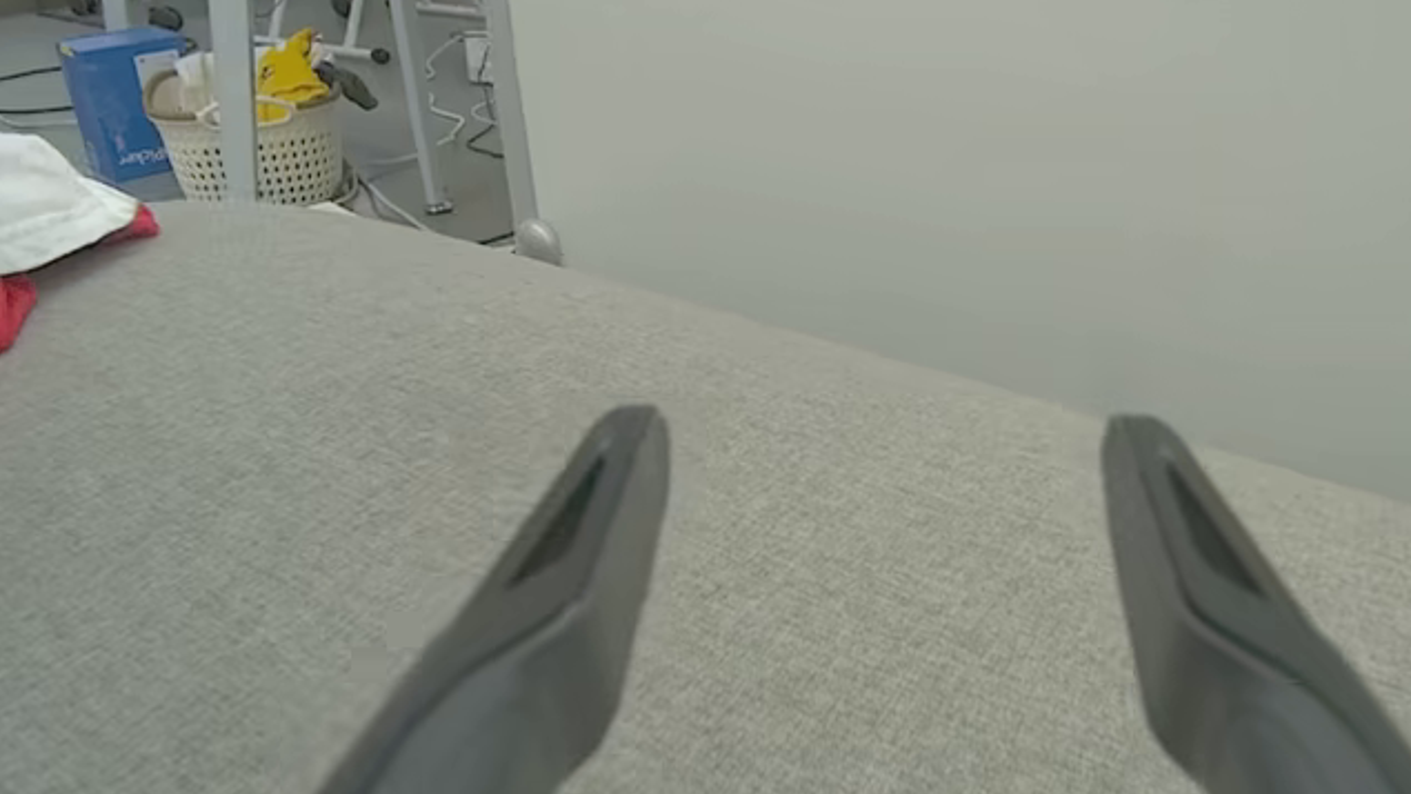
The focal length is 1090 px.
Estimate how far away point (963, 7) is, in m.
0.544
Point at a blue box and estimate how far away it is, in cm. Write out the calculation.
Pixel: (112, 58)
Edges: (116, 28), (151, 173)
Apparent span = sqrt((151 - 116)**2 + (173 - 28)**2) = 149 px
Actual span ~ 20.9 cm
Distance from the camera = focal length * actual span / apparent span = 1090 * 20.9 / 149 = 152.9 cm
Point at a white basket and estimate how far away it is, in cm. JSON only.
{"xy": [301, 159], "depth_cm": 143.6}
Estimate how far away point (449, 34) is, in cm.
236.8
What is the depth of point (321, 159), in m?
1.478
